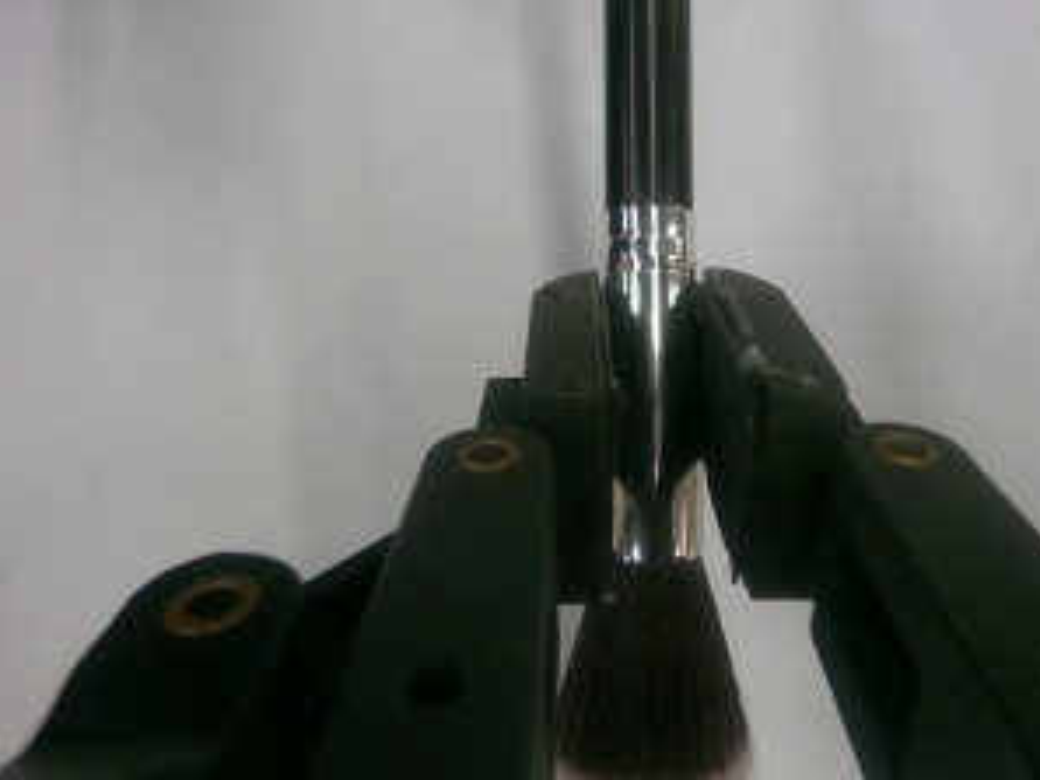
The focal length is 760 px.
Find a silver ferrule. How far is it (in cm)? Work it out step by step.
Position in the image: (653, 267)
Opposite edges: (649, 207), (659, 556)
Size in the image = √((659 − 649)² + (556 − 207)²) = 349 px
Real size ≈ 4.3 cm
Distance from the camera = focal length × real size / size in the image = 760 × 4.3 / 349 = 9.4 cm
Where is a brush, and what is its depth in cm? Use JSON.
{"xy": [653, 722], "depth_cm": 8.5}
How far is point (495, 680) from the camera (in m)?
0.048
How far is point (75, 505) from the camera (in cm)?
18.5
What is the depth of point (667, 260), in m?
0.092
